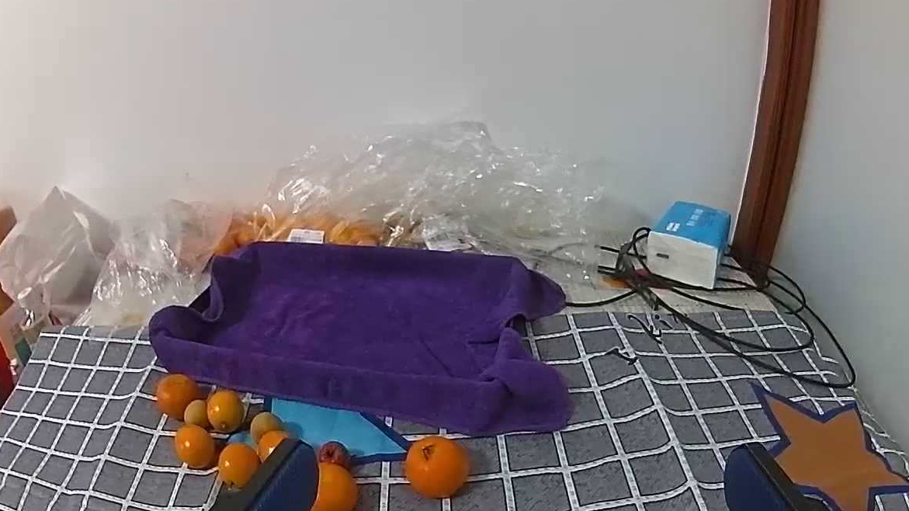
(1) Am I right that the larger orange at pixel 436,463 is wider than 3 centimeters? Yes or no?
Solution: yes
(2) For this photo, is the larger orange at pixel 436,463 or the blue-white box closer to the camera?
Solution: larger orange
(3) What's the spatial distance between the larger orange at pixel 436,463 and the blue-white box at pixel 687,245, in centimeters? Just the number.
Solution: 39.2
